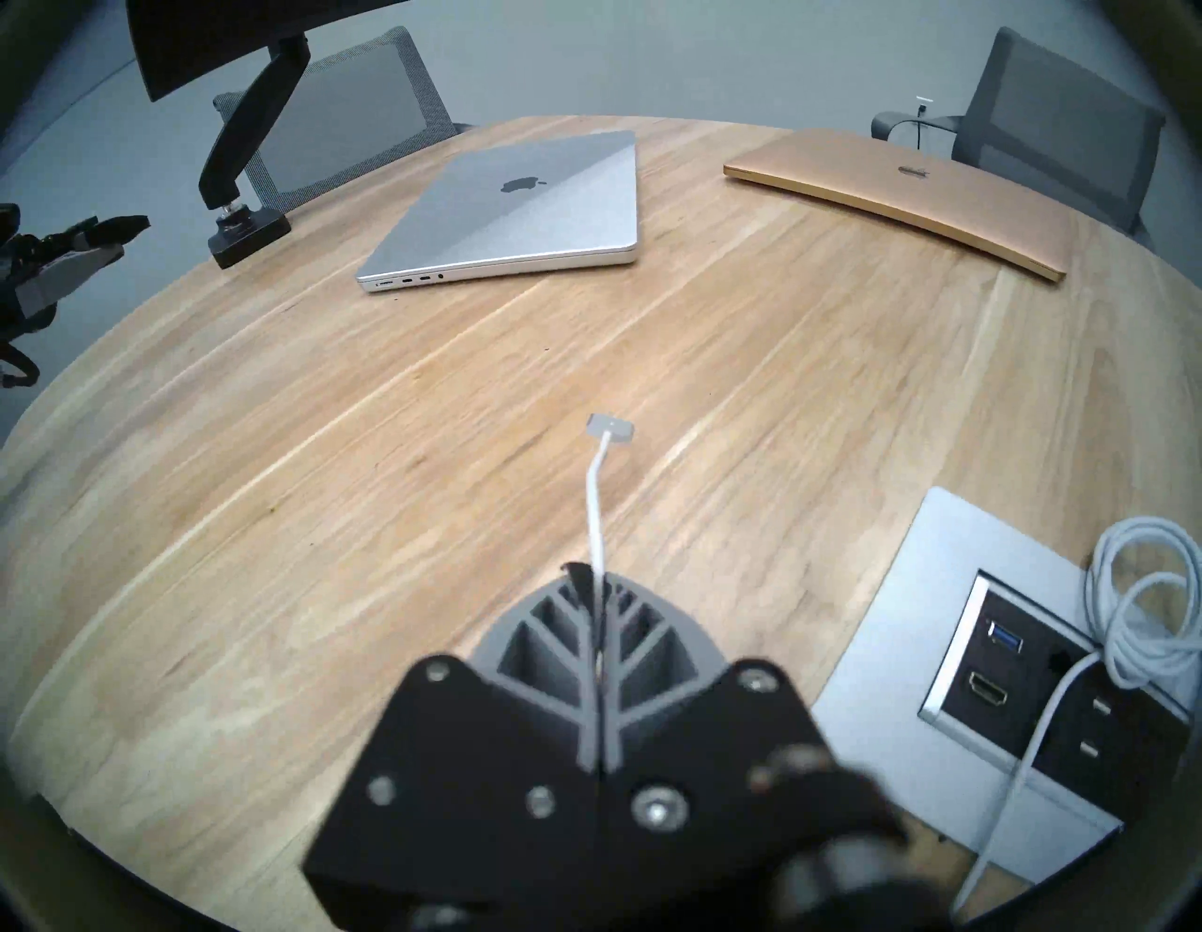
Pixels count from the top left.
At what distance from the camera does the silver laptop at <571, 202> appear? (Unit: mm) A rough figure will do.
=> 372
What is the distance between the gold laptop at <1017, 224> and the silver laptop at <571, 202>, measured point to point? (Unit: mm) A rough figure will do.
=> 373
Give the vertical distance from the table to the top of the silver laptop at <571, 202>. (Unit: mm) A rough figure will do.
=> 18
